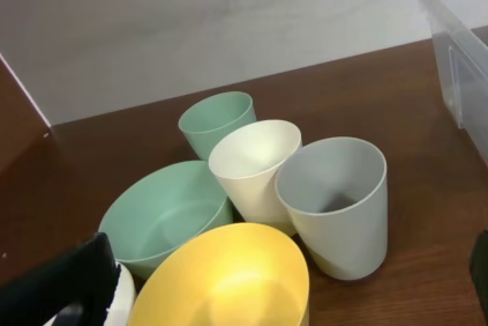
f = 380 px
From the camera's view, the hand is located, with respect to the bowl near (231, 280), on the right.
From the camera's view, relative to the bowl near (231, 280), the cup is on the right.
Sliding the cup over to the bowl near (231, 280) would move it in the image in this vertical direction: down.
